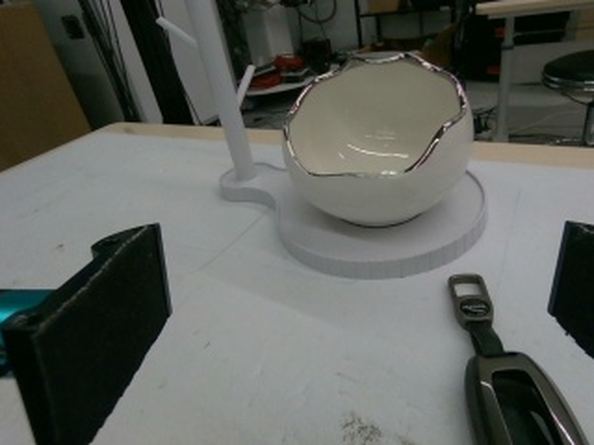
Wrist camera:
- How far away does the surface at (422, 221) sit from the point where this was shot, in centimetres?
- It's roughly 29.7 centimetres from the lens.
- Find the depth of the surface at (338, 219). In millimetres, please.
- Around 318 millimetres.
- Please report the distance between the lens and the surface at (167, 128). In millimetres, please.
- It's about 684 millimetres away.
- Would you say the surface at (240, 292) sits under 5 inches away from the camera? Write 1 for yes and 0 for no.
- 0
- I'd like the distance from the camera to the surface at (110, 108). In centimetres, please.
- That's 176.3 centimetres.
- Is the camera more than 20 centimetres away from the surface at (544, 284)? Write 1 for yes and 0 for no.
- 1
